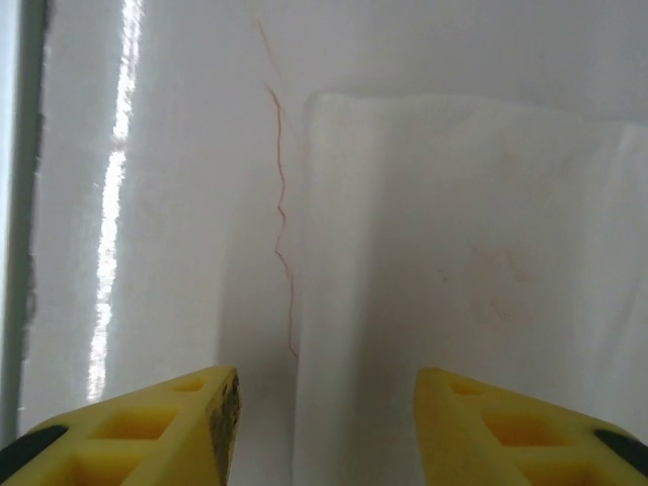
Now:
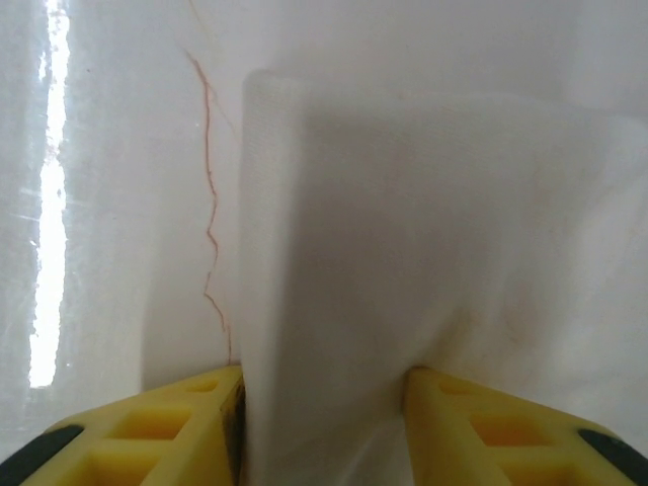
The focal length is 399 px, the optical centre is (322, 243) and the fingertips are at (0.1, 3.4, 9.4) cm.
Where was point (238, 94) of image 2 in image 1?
[300, 112]
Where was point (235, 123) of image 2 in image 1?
[299, 132]
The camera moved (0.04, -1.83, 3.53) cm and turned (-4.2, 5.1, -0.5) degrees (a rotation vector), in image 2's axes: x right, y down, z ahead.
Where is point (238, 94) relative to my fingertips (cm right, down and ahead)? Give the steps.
In image 1: (300, 112)
Lens distortion: small
Without the rotation = (300, 112) rotated by (4.2, -5.1, 0.5) degrees = (264, 77)
Disparity in x = 264 − 238 = 26 px
Pixels from centre = 264 − 322 = -58 px
Depth = (focal length × move right − pixels from centre × move ahead) / disparity = (399 × 0.04 − (-58) × 3.53) / 26 = (15.96 − (-204.74)) / 26 = 220.7 / 26 = 8.5 cm
Right of the camera = (x − centre x) × depth / focal length = (238 − 322) × 8.5 / 399 = -1.8 cm
Down from the camera = (y − centre y) × depth / focal length = (94 − 243) × 8.5 / 399 = -3.2 cm
Offset = (right, down, depth) − fingertips = (-1.8, -3.2, 8.5) − (0.1, 3.4, 9.4) = (-1.9, -6.6, -0.9) cm
Between the fingers? no
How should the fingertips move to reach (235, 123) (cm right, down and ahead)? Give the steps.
In image 1: (299, 132)
Lens distortion: small
Without the rotation = (299, 132) rotated by (4.2, -5.1, 0.5) degrees = (263, 98)
Disparity in x = 263 − 235 = 28 px
Pixels from centre = 263 − 322 = -59 px
Depth = (focal length × move right − pixels from centre × move ahead) / disparity = (399 × 0.04 − (-59) × 3.53) / 28 = (15.96 − (-208.27)) / 28 = 224.23 / 28 = 8.0 cm
Right of the camera = (x − centre x) × depth / focal length = (235 − 322) × 8.0 / 399 = -1.7 cm
Down from the camera = (y − centre y) × depth / focal length = (123 − 243) × 8.0 / 399 = -2.4 cm
Offset = (right, down, depth) − fingertips = (-1.7, -2.4, 8.0) − (0.1, 3.4, 9.4) = (-1.8, -5.8, -1.4) cm
Between the fingers? no
